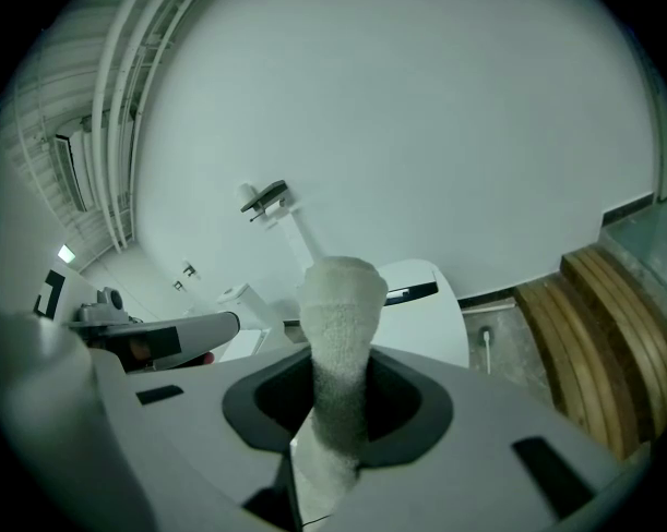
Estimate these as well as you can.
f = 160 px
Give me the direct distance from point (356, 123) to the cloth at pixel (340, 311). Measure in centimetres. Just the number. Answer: 72.3
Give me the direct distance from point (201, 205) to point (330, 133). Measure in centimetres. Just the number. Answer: 111.3
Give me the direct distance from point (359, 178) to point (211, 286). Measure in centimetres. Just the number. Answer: 207.6
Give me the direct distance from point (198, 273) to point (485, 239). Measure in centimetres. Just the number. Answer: 264.8
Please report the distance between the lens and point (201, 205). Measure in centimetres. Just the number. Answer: 103.2
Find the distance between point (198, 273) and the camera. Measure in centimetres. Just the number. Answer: 172.2
